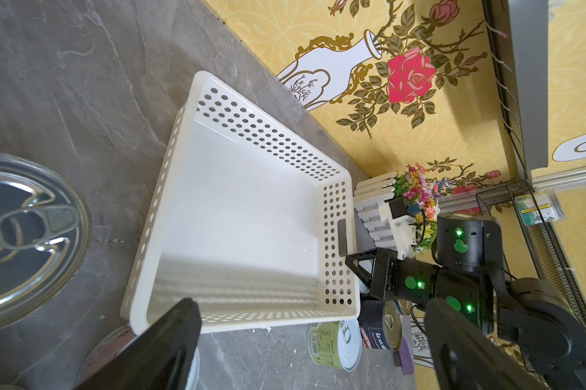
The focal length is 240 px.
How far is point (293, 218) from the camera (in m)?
0.450
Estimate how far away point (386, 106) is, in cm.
59.7
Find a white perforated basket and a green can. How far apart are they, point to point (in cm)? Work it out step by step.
White perforated basket: at (248, 236), depth ≈ 36.4 cm
Green can: at (336, 347), depth ≈ 37.2 cm
Offset in the image plane ≈ 21.4 cm
Depth offset = 37.2 - 36.4 = 0.8 cm
Distance = √(offset in the image plane² + depth offset²) = √(21.4² + 0.8²) = 21.4 cm
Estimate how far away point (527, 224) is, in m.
0.663
